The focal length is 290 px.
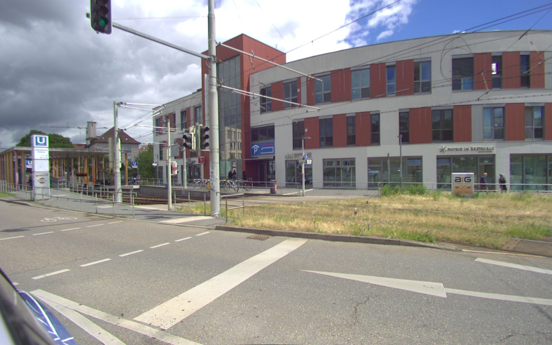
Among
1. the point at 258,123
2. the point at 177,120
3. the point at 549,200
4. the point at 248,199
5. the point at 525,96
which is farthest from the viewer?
the point at 177,120

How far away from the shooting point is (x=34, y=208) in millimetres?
14896

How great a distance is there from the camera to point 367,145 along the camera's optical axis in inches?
985

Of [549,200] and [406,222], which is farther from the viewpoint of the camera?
[549,200]

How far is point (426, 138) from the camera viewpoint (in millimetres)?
23581

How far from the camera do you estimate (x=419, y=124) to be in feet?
77.8

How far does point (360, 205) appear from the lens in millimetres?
13810

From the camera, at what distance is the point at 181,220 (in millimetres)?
9671

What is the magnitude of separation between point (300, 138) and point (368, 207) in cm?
1641

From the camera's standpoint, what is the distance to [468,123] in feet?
75.3

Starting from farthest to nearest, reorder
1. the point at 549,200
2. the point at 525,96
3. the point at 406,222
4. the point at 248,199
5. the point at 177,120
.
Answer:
the point at 177,120
the point at 525,96
the point at 248,199
the point at 549,200
the point at 406,222

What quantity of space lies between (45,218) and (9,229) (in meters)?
2.83

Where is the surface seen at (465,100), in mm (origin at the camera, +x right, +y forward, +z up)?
(15504, 22991, 5525)

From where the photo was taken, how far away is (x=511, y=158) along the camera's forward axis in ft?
73.9

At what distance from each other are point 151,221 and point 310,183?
47.4 feet

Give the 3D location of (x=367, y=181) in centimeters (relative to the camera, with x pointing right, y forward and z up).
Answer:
(840, 2508, -86)

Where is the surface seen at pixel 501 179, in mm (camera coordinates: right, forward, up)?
(17669, 22055, -577)

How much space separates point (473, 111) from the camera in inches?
901

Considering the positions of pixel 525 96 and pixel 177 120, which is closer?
pixel 525 96

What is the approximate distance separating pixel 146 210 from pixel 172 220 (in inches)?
179

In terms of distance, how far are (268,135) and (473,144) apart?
18.1 metres

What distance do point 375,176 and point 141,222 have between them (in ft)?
67.1

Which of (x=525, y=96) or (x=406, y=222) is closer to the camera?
(x=406, y=222)
